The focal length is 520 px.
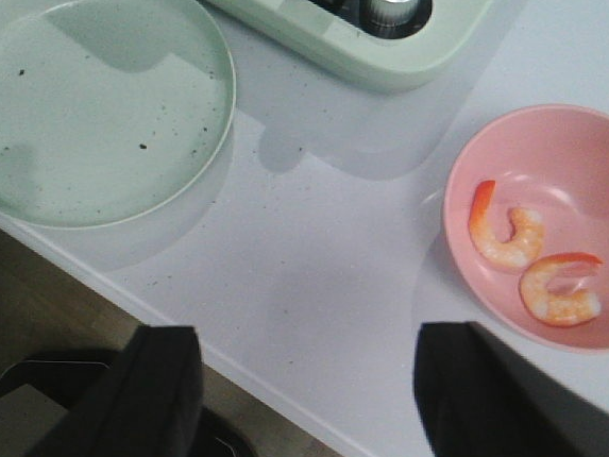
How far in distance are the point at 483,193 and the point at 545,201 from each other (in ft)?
0.141

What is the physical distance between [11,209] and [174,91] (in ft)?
0.409

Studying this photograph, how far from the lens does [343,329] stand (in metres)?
0.312

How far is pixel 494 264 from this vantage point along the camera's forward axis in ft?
1.041

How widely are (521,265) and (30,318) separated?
106.7 cm

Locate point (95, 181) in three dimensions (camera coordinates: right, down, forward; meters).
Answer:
(-0.131, -0.030, 0.328)

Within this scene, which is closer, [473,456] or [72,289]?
[473,456]

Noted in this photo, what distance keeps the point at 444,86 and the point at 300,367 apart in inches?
8.44

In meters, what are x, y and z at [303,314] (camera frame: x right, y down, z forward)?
(-0.001, 0.052, 0.314)

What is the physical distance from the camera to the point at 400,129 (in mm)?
353

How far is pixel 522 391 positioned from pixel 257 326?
0.792 feet

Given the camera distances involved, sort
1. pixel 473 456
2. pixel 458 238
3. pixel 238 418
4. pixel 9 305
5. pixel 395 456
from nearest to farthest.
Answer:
pixel 473 456, pixel 395 456, pixel 458 238, pixel 238 418, pixel 9 305

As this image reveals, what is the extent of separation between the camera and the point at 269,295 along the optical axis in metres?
0.316

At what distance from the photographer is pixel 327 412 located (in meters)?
0.298

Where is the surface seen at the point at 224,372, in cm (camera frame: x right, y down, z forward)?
(-4.6, 8.4, 30.4)

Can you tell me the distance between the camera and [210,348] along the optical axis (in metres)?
0.306

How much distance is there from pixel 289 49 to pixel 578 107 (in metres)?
0.188

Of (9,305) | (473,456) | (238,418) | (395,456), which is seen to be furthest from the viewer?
(9,305)

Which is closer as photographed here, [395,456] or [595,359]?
[395,456]

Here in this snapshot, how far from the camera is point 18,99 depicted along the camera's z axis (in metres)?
0.343

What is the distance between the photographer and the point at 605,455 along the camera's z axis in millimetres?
65

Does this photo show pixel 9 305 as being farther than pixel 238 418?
Yes

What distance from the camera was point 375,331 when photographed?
31.3cm
